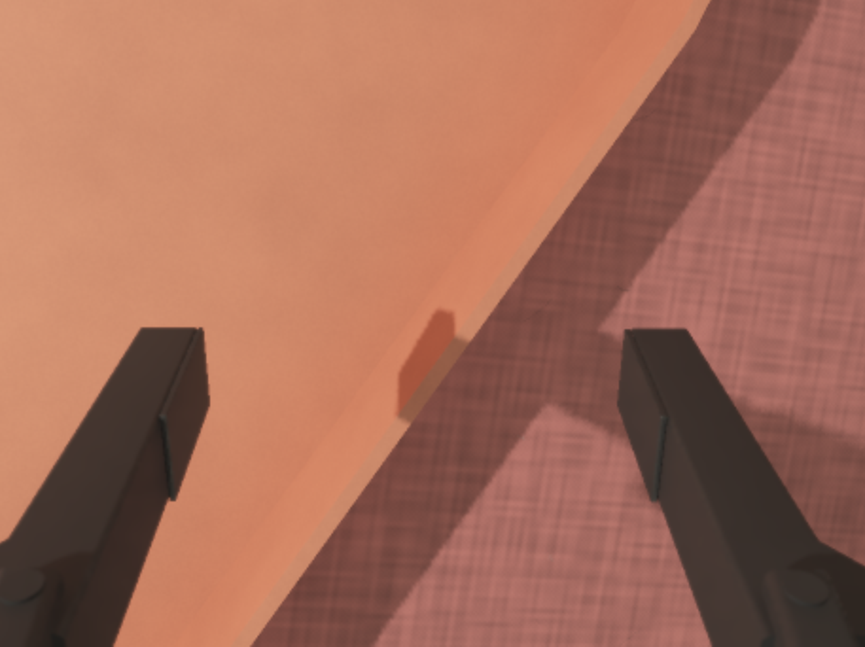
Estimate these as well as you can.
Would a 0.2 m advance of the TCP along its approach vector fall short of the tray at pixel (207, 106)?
no
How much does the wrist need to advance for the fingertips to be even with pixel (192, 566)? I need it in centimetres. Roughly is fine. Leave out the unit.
4
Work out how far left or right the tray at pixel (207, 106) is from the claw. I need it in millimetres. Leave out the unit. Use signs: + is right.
-47
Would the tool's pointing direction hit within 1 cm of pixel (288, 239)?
no
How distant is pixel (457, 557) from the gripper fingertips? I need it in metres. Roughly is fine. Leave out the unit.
0.11
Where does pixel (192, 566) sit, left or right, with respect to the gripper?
left
